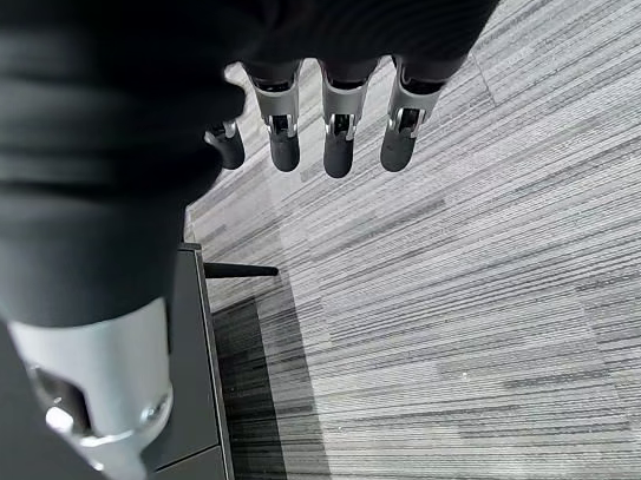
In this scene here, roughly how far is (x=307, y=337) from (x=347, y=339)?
112mm

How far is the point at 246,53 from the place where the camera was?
2.87 inches

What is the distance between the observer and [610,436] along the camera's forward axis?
477mm

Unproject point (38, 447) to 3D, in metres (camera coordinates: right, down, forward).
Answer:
(-0.359, 0.264, 0.450)

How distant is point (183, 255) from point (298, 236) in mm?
274

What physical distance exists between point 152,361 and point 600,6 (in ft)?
2.343

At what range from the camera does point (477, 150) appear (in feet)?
2.053

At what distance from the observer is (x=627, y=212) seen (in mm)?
494

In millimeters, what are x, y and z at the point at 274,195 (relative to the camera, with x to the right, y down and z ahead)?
(-118, -113, 941)

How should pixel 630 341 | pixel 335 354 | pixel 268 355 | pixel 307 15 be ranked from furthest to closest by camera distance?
pixel 268 355 > pixel 335 354 > pixel 630 341 > pixel 307 15

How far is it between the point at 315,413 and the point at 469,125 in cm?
64.3

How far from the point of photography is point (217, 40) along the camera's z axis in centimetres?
5.8

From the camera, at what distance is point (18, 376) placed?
0.464 meters

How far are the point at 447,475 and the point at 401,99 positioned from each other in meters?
0.668

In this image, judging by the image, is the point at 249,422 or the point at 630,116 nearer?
the point at 630,116

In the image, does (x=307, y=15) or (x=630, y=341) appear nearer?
(x=307, y=15)

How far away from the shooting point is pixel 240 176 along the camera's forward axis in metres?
1.043

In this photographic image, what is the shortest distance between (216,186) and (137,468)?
1.088 m

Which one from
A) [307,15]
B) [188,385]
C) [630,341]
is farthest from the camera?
[188,385]

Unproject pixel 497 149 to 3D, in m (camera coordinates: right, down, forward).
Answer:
(0.280, -0.143, 0.605)

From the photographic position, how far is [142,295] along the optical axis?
6.3 centimetres

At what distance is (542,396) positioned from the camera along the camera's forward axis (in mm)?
530

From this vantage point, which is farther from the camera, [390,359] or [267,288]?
[267,288]
